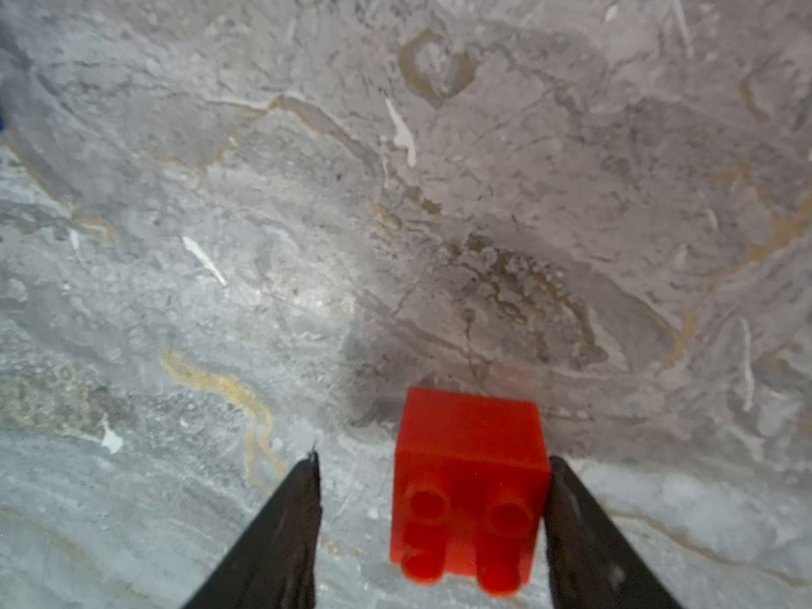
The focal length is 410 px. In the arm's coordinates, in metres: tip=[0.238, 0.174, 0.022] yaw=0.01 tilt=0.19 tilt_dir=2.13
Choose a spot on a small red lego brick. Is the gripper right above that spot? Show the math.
Small red lego brick: pixel (470, 486)
Going straight down, the gripper lands at: (435, 484)
Gap right in the image: about 0.008 m
Gap up in the image: about 0.008 m
Image right, in the arm's axes = (cos(yaw), sin(yaw)) = (cos(0.01), sin(0.01)) = (1.000, 0.010)
Image up, in the arm's axes = (-sin(yaw), cos(yaw)) = (-0.010, 1.000)
Move = gap right * image right + gap up * image up = 0.008 * (1.000, 0.010) + 0.008 * (-0.010, 1.000) = (0.008, 0.008) m
New position = tip + move = (0.238, 0.174) + (0.008, 0.008) = (0.246, 0.182) m
Distance to move = sqrt(0.008^2 + 0.008^2) = 0.011 m
Lined up (within 0.02 m)? 0.011 < 0.02, so yes
